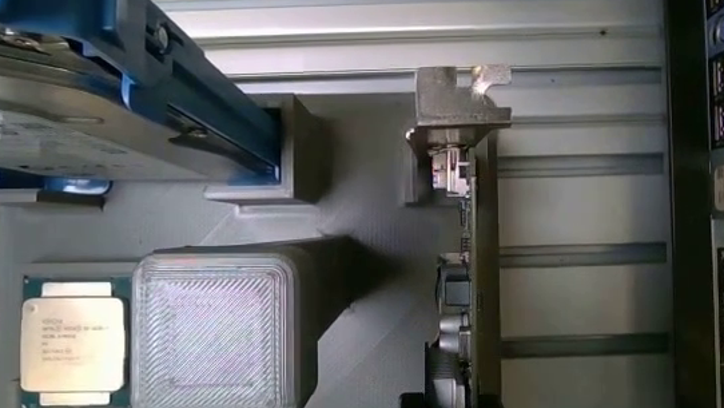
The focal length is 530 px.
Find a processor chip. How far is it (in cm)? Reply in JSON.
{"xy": [72, 336], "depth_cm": 20.9}
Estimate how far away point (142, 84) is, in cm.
9.7
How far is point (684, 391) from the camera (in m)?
0.21
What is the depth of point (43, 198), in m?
0.19
